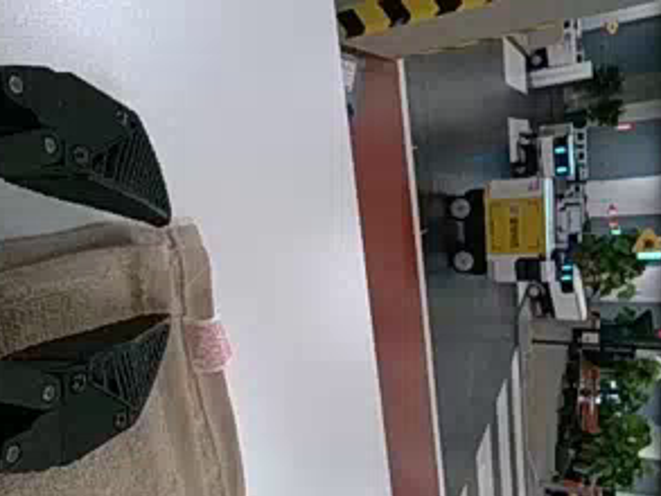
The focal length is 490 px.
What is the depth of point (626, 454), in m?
9.298
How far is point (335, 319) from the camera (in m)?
0.352
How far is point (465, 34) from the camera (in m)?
2.215
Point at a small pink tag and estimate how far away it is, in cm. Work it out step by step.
Location: (206, 339)
Opposite edges: (202, 321), (216, 371)
Size in pixels = sqrt((216 - 202)^2 + (371 - 321)^2) = 52 px
True size ≈ 2.5 cm
Distance = focal length * true size / size in pixels = 490 * 2.5 / 52 = 23.6 cm
